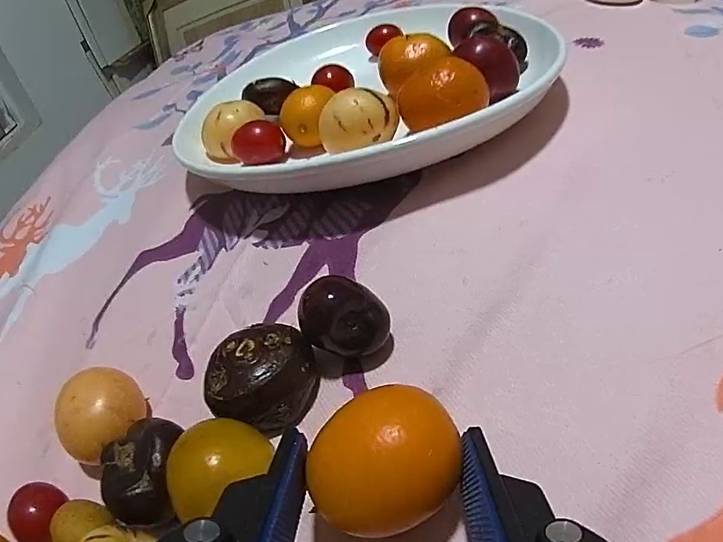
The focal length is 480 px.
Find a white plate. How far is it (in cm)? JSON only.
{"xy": [335, 44], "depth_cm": 36.0}
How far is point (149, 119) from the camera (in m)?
0.44
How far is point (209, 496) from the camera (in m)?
0.12
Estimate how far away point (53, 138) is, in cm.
114.5
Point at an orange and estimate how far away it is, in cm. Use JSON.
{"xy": [383, 463], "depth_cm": 10.6}
